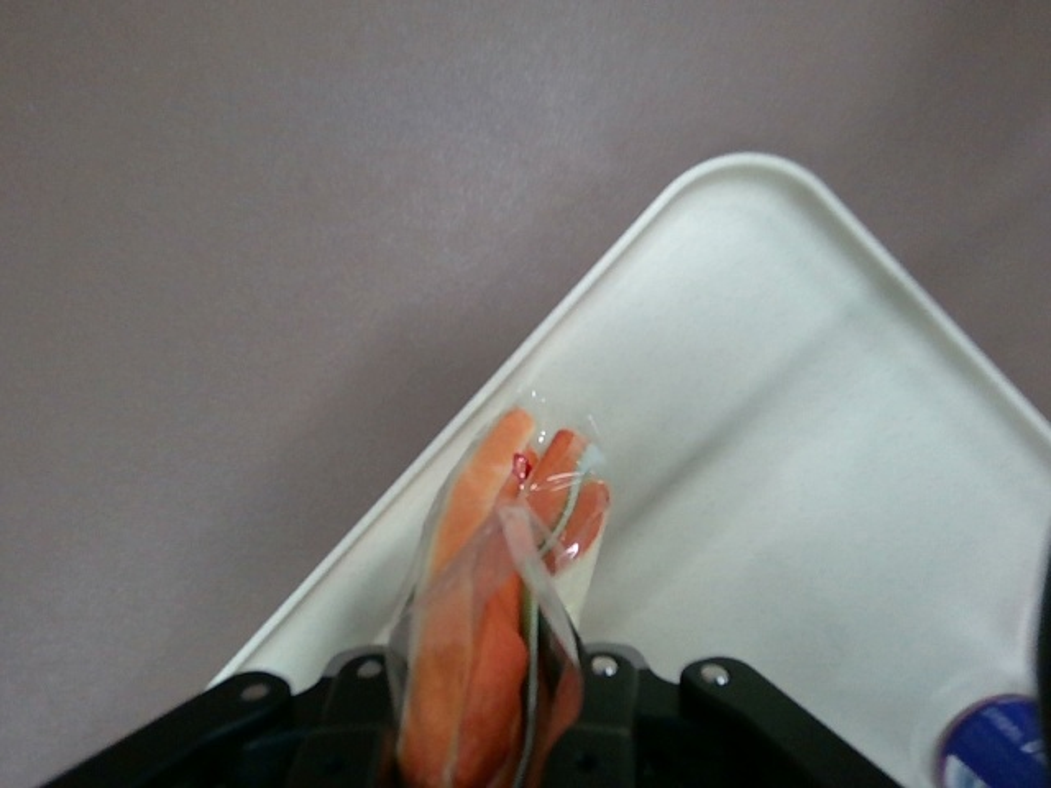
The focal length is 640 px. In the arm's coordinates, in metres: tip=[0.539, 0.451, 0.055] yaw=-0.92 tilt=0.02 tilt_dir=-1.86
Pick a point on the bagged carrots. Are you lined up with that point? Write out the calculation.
Bagged carrots: pixel (501, 616)
Going straight down, the gripper lands at: (492, 612)
Error right in the picture ≈ 0.004 m
Error up in the picture ≈ 0.018 m
Picture right, in the arm's axes = (cos(yaw), sin(yaw)) = (cos(-0.92), sin(-0.92)) = (0.606, -0.796)
Picture up, in the arm's axes = (-sin(yaw), cos(yaw)) = (0.796, 0.606)
Move = error right × picture right + error up × picture up = 0.004 × (0.606, -0.796) + 0.018 × (0.796, 0.606) = (0.017, 0.008) m
New position = tip + move = (0.539, 0.451) + (0.017, 0.008) = (0.556, 0.459) m
Length of the move = √(0.017² + 0.008²) = 0.019 m
Lined up (within 0.02 m)? 0.019 < 0.02, so yes
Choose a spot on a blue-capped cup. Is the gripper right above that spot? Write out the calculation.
Blue-capped cup: pixel (994, 737)
Going straight down, the gripper lands at: (492, 612)
Error right in the picture ≈ 0.166 m
Error up in the picture ≈ -0.076 m
Picture right, in the arm's axes = (cos(yaw), sin(yaw)) = (cos(-0.92), sin(-0.92)) = (0.606, -0.796)
Picture up, in the arm's axes = (-sin(yaw), cos(yaw)) = (0.796, 0.606)
Move = error right × picture right + error up × picture up = 0.166 × (0.606, -0.796) + (-0.076) × (0.796, 0.606) = (0.040, -0.178) m
New position = tip + move = (0.539, 0.451) + (0.040, -0.178) = (0.579, 0.273) m
Length of the move = √(0.040² + (-0.178)²) = 0.182 m
Lined up (within 0.02 m)? 0.182 ≥ 0.02, so no
